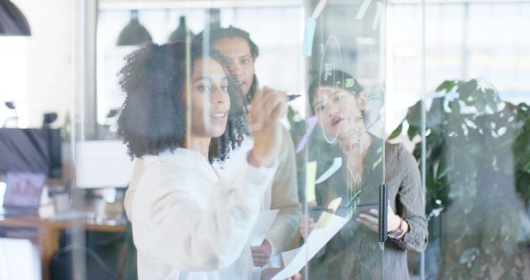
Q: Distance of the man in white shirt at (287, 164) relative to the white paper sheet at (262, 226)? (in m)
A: approximately 0.24 metres
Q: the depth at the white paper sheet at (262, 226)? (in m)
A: approximately 3.70 metres
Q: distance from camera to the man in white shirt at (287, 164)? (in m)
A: approximately 3.79 metres
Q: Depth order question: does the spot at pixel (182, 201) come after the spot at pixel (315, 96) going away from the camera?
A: nope
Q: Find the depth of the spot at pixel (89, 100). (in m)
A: approximately 3.40 metres
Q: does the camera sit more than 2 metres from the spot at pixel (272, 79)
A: yep
